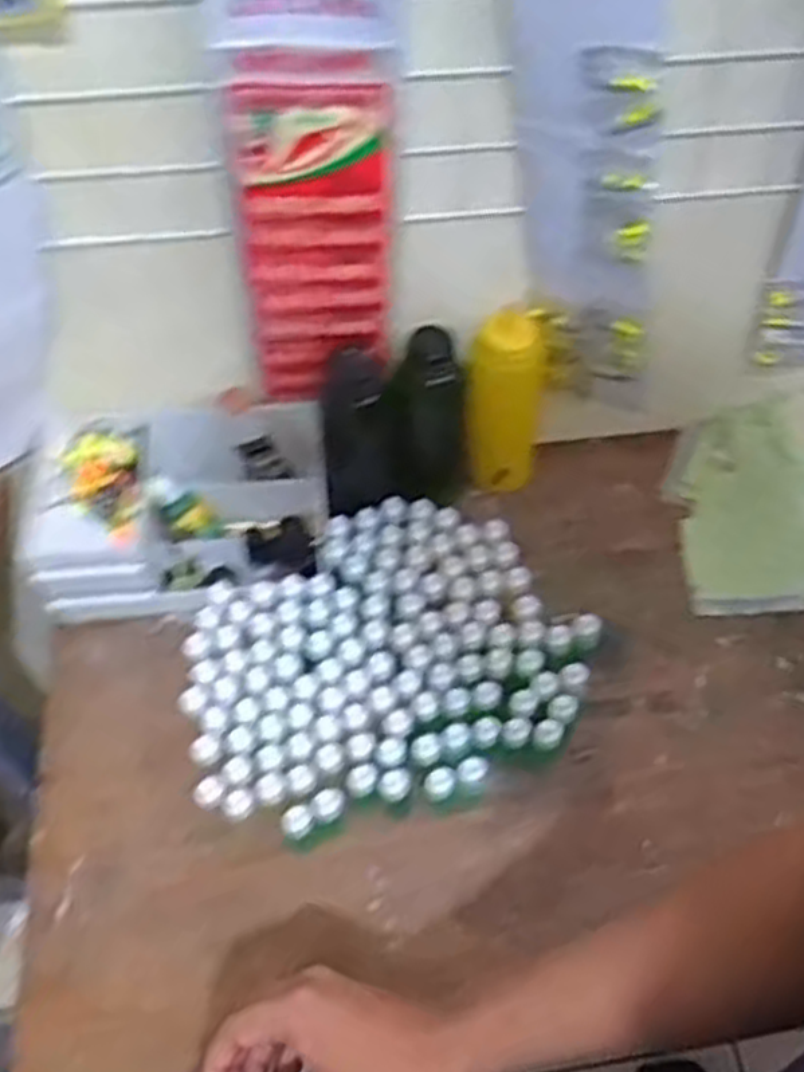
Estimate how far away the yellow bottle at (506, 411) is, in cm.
90.6
